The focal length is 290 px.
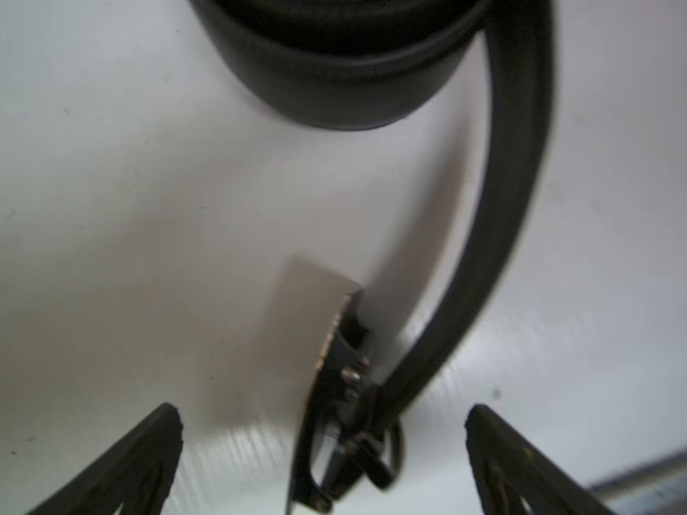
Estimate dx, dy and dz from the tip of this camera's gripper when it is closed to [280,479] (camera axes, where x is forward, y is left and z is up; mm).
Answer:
(28, 21, -40)

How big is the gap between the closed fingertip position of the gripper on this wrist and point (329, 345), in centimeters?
2.3

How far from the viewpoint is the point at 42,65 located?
111 millimetres

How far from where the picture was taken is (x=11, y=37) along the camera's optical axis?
110 millimetres

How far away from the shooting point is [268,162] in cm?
11.9

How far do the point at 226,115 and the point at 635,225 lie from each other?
0.179 metres

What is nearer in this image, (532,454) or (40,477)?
(532,454)

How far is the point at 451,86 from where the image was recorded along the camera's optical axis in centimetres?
12.4

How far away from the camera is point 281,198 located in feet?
0.392

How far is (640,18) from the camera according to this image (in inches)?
5.15

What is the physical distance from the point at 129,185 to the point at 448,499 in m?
0.186

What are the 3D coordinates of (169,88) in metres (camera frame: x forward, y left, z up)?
(0.115, 0.073, 0.067)

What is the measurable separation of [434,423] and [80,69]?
206 mm

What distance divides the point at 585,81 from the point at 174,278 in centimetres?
19.1

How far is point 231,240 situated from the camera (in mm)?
119

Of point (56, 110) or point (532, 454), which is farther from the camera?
point (56, 110)

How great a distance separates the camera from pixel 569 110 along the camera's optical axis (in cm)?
12.8

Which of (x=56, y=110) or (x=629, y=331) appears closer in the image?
(x=56, y=110)

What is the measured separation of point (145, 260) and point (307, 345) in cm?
7.7

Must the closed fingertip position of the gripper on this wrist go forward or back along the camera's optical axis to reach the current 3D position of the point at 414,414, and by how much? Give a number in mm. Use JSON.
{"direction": "forward", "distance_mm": 32}

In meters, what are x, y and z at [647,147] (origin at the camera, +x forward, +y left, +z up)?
(0.131, -0.128, 0.044)

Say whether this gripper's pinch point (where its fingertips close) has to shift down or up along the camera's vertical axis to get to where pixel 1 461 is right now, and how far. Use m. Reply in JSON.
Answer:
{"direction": "down", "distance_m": 0.032}

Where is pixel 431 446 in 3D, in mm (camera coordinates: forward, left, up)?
(128, -38, -77)

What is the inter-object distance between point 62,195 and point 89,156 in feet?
0.062

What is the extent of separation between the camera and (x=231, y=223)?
11.8 centimetres
